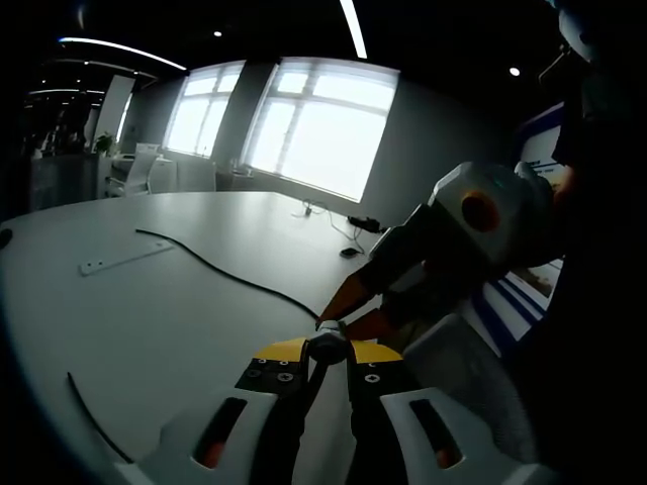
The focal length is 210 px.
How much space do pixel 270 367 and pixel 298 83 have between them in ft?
10.872

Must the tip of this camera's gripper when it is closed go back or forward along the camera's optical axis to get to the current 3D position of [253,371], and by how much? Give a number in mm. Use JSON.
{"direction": "back", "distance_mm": 41}

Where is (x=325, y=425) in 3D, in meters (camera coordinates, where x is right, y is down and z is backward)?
(-0.003, 0.239, -0.206)

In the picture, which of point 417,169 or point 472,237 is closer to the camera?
point 472,237

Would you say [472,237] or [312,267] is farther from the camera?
[312,267]

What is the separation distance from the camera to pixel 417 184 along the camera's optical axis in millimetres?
2109

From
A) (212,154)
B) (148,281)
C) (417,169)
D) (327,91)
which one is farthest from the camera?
(212,154)

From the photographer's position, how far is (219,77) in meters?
2.816

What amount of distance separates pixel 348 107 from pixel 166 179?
9.511ft

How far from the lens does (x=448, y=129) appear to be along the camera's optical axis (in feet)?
6.092

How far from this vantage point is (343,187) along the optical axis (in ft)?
8.140

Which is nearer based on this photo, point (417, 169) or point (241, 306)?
point (241, 306)

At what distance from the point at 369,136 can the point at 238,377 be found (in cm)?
255.6

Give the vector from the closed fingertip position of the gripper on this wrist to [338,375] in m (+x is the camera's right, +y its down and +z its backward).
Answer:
(0.015, 0.157, -0.189)

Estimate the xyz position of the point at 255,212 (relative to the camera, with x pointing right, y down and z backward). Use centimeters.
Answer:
(-39.7, -17.6, -112.8)

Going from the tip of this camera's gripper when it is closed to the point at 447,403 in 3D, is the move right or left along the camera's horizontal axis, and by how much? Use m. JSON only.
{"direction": "right", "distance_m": 0.037}

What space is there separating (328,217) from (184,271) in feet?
4.348

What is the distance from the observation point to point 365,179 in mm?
2371

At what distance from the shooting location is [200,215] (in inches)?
31.56

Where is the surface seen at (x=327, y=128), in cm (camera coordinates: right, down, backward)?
(-0.1, -144.9, -240.4)

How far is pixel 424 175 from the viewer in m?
2.063

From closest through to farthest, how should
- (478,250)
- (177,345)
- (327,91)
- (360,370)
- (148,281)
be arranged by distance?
(360,370), (478,250), (177,345), (148,281), (327,91)

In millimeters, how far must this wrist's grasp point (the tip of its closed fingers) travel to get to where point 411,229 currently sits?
105

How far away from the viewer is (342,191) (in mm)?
2499

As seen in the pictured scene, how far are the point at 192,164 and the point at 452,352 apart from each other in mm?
2115

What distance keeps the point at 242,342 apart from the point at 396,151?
2.352 meters

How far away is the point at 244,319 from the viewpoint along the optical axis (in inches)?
14.22
